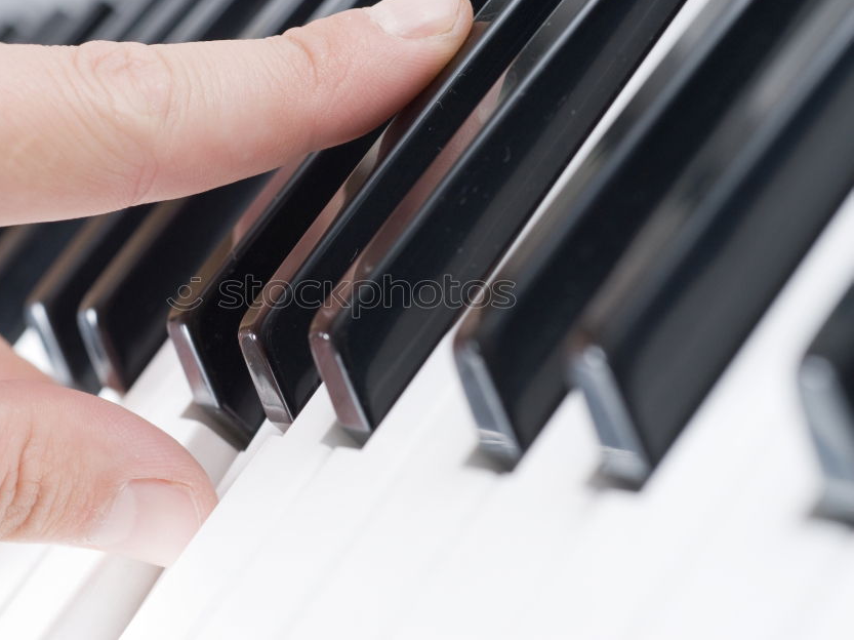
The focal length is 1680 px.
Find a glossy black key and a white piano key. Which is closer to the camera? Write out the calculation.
Glossy black key: at (154, 278), depth ~ 24.5 cm
White piano key: at (247, 456), depth ~ 22.1 cm
Comparison: 22.1 < 24.5
Closer to the camera: white piano key
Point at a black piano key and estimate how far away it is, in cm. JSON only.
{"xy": [243, 270], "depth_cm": 21.8}
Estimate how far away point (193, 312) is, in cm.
21.4
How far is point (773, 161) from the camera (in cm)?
16.8
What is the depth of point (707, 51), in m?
0.179
